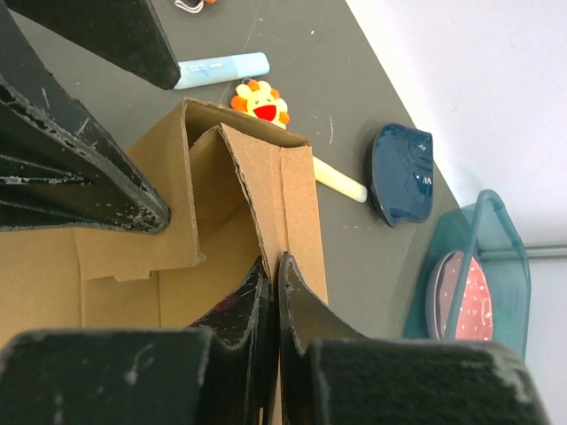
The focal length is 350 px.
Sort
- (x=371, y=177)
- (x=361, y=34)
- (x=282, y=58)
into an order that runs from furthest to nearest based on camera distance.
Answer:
1. (x=361, y=34)
2. (x=371, y=177)
3. (x=282, y=58)

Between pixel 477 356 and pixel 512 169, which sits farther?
pixel 512 169

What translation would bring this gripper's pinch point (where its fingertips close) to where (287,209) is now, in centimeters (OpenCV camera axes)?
(0.6, -2.3, 0.4)

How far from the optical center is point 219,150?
13.5 centimetres

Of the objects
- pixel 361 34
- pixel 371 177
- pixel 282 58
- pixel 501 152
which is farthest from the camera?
pixel 501 152

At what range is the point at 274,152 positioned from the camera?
0.154 m

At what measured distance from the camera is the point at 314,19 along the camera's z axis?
47.2cm

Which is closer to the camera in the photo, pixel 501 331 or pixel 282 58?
pixel 282 58

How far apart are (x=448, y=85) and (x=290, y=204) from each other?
1.747 feet

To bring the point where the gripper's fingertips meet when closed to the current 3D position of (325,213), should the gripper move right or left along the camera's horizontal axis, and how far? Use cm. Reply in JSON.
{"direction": "right", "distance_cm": 5.6}

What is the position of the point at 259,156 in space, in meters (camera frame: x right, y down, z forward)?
(-0.010, -0.024, 0.141)

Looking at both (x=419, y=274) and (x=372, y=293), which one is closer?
(x=372, y=293)

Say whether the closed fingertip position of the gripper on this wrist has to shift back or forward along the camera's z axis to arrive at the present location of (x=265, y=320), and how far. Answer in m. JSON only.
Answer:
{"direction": "back", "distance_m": 0.068}

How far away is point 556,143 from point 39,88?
2.249ft

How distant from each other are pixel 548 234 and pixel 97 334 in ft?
2.739

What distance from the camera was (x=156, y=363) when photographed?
1.23 inches

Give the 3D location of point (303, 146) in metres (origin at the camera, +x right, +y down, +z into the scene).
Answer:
(0.009, -0.032, 0.164)

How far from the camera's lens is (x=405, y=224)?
1.803 ft

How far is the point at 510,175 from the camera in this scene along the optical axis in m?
0.624

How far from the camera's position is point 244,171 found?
127 mm

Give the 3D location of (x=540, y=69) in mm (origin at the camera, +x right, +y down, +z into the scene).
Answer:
(366, -207, 487)

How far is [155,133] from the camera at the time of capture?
0.134 meters

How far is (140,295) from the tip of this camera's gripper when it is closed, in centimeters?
12.3

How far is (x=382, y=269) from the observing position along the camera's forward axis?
0.492 m

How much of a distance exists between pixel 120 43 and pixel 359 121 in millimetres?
397

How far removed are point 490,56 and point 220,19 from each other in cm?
39.9

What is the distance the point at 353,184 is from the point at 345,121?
9.6cm
